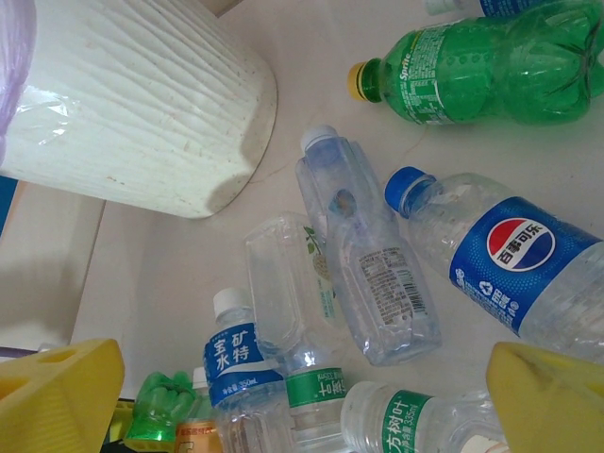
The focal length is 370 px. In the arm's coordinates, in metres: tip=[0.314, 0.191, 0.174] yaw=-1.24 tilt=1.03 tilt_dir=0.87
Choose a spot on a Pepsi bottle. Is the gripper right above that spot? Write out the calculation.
Pepsi bottle: pixel (531, 268)
Going straight down, the gripper lands at: (490, 363)
Gap right in the image ≈ 0.038 m
Gap up in the image ≈ 0.038 m
Image right, in the arm's axes = (cos(yaw), sin(yaw)) = (cos(-1.24), sin(-1.24)) = (0.325, -0.946)
Image up, in the arm's axes = (-sin(yaw), cos(yaw)) = (0.946, 0.325)
Move = gap right × image right + gap up × image up = 0.038 × (0.325, -0.946) + 0.038 × (0.946, 0.325) = (0.048, -0.024) m
New position = tip + move = (0.314, 0.191) + (0.048, -0.024) = (0.362, 0.167) m
Length of the move = √(0.048² + (-0.024)²) = 0.054 m
Lined up (within 0.02 m)? 0.054 ≥ 0.02, so no
